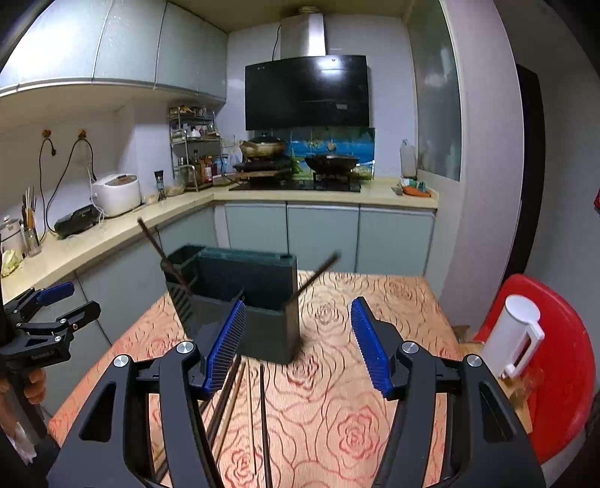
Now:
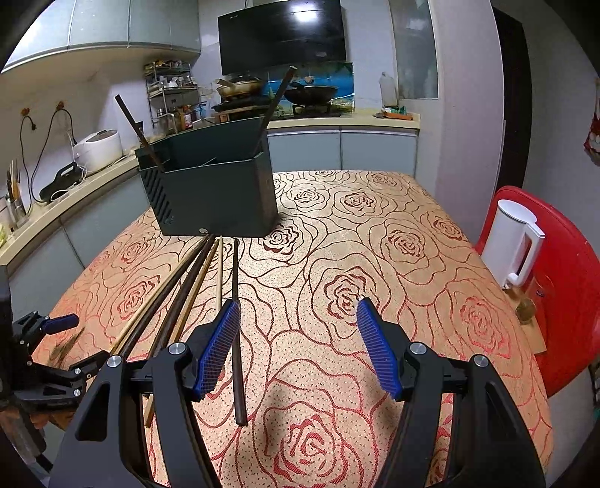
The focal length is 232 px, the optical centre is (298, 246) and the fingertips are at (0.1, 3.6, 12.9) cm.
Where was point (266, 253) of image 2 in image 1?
[289, 386]
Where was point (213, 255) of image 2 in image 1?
[241, 379]
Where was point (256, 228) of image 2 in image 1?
[279, 352]
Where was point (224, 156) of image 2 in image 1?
[252, 285]
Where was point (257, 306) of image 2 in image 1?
[283, 439]
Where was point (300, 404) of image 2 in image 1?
out of view
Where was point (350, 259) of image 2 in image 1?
[361, 398]
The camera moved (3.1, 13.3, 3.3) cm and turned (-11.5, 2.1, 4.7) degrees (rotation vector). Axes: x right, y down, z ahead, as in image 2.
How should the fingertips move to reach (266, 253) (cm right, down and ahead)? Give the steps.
Match in image 1: (289, 386)
Lens distortion: too large to triangulate
Estimated depth ≈ 29.3 cm
Right of the camera = (x - centre x) * depth / focal length = (266 - 298) * 29.3 / 232 = -4.0 cm
Down from the camera = (y - centre y) * depth / focal length = (253 - 246) * 29.3 / 232 = 0.9 cm
From the fingertips = (right, down, depth) - fingertips = (-4.0, 0.9, 29.3) - (0.1, 3.6, 12.9) = (-4.1, -2.7, 16.4) cm
Between the fingers? no
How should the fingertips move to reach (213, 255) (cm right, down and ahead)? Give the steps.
Match in image 1: (241, 379)
Lens distortion: too large to triangulate
Estimated depth ≈ 30.0 cm
Right of the camera ≈ -11.4 cm
Down from the camera ≈ 1.2 cm
From the fingertips = (right, down, depth) - fingertips = (-11.4, 1.2, 30.0) - (0.1, 3.6, 12.9) = (-11.5, -2.4, 17.1) cm
Between the fingers? no
